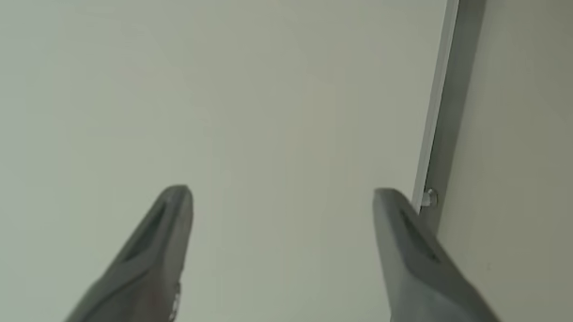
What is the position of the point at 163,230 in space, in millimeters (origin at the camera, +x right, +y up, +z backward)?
(-25, -14, -93)

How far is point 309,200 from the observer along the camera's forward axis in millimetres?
876

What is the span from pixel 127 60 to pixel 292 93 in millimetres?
270

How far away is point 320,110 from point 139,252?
28.89 inches

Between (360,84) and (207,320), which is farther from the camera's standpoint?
(207,320)

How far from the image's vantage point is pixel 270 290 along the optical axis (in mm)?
945

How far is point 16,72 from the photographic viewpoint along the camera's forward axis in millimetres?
684

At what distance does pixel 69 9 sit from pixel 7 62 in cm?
12.4

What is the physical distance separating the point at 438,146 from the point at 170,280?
37.20 inches

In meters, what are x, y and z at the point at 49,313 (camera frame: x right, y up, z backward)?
(-0.468, -0.299, -0.860)

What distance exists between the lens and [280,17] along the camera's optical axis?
73.6cm

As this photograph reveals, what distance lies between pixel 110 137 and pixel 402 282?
0.74 meters

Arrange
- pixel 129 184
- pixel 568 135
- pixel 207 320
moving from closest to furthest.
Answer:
pixel 568 135
pixel 129 184
pixel 207 320

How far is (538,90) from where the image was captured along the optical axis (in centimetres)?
70.1

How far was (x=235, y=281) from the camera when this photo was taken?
0.92 meters

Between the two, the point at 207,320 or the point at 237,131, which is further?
the point at 207,320

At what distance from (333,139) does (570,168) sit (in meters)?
0.37

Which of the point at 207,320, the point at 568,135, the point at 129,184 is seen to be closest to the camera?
the point at 568,135

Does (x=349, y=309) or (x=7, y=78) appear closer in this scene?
(x=7, y=78)

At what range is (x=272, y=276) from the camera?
0.93 meters

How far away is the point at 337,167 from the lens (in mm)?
861

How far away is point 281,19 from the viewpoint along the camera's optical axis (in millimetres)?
736

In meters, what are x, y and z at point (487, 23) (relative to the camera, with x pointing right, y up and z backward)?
(0.344, 0.235, -0.819)
